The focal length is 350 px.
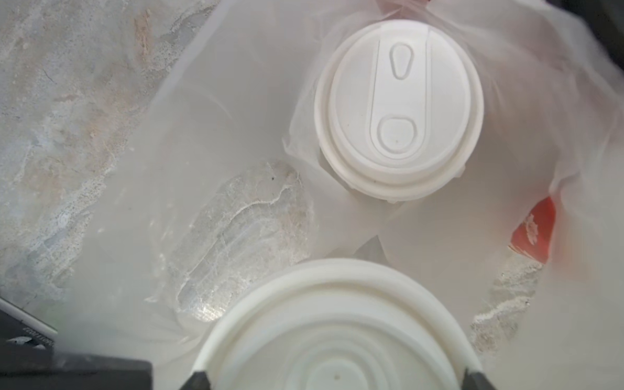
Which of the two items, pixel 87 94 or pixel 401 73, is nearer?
pixel 401 73

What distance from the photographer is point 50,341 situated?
0.397 meters

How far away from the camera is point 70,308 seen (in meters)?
0.399

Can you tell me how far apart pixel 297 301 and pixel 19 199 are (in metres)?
0.454

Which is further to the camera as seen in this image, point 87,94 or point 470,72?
point 87,94

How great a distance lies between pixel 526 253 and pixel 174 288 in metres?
0.348

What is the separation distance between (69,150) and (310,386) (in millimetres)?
428

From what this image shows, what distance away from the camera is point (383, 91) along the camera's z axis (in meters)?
0.179

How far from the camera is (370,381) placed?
0.085 metres

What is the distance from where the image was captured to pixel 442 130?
173 millimetres

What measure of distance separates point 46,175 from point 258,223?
0.242 metres

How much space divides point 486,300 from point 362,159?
0.236 meters

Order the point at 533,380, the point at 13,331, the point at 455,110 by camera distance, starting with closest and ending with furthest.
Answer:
the point at 455,110 → the point at 533,380 → the point at 13,331

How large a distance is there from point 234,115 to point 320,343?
1.077 ft

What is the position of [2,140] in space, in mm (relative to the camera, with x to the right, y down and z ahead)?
(-343, -58, 429)

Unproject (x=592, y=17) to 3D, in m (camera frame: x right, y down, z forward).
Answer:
(0.142, -0.084, 0.164)

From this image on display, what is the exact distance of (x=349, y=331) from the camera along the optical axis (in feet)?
0.288

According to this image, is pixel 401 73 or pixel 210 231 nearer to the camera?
pixel 401 73

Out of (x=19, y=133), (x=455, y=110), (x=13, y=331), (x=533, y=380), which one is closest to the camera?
(x=455, y=110)

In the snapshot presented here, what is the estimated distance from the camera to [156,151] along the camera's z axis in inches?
15.59

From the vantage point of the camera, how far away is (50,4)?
16.99 inches

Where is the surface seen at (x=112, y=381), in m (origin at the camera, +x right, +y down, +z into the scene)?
(-0.068, 0.060, 0.129)

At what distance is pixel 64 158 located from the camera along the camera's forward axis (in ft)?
1.357
